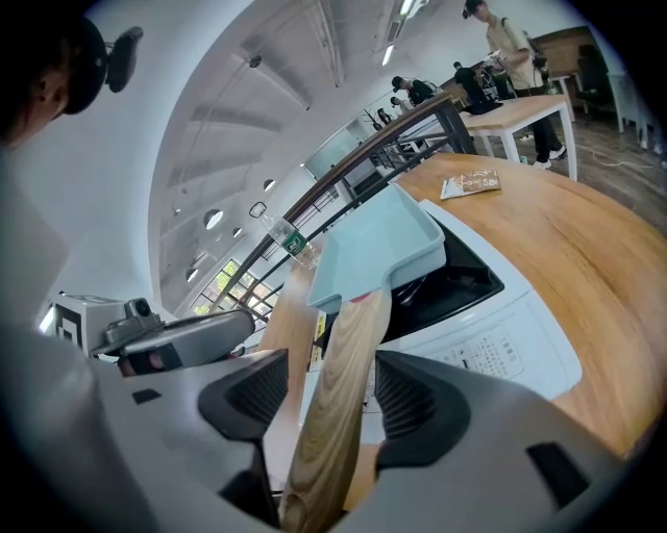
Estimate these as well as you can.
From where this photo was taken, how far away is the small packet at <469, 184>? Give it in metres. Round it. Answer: 0.3
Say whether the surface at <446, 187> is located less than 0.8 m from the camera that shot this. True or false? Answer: true
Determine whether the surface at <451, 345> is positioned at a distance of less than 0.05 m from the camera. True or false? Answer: false
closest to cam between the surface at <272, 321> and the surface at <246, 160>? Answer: surface at <272, 321>
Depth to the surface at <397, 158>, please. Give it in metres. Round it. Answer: 2.7
